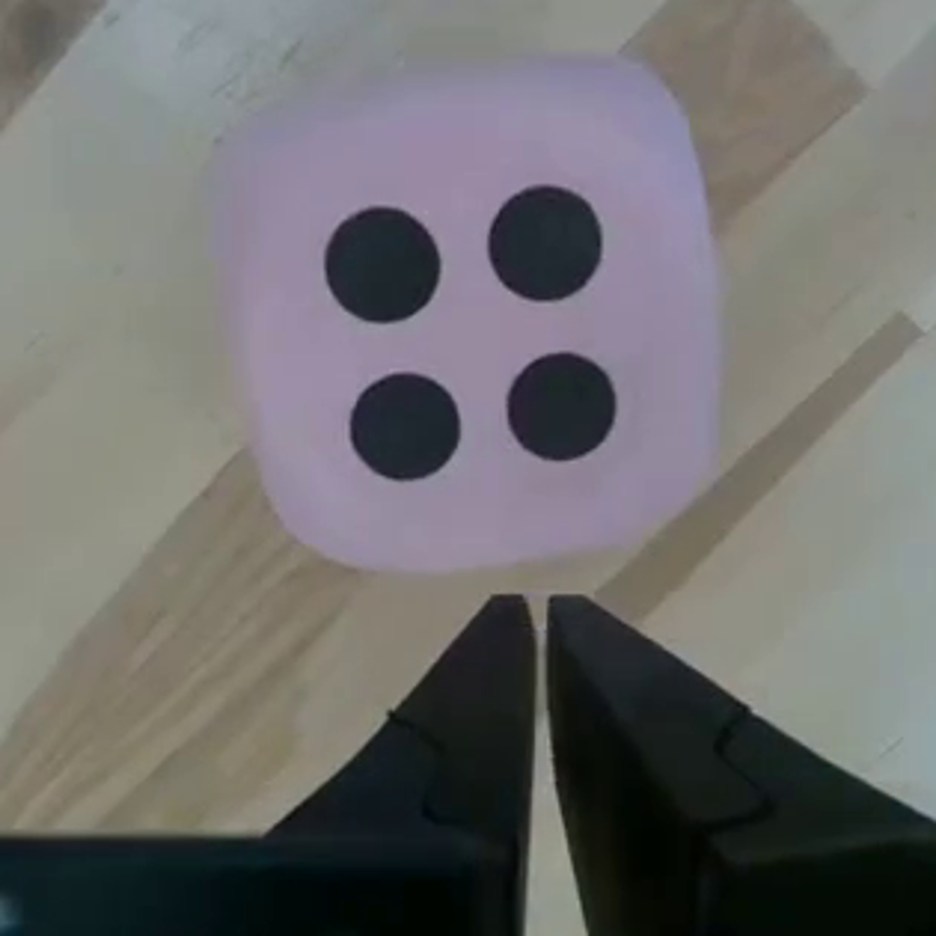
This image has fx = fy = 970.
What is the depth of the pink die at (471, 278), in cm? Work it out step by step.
Real span: about 7.6 cm
Edges: (435, 76), (521, 559)
Span in pixels = sqrt((521 - 435)^2 + (559 - 76)^2) = 491 px
Distance = focal length * real span / span in pixels = 970 * 7.6 / 491 = 15.0 cm
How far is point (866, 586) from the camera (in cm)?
24.7
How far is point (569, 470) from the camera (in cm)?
15.5
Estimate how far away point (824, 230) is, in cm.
22.3
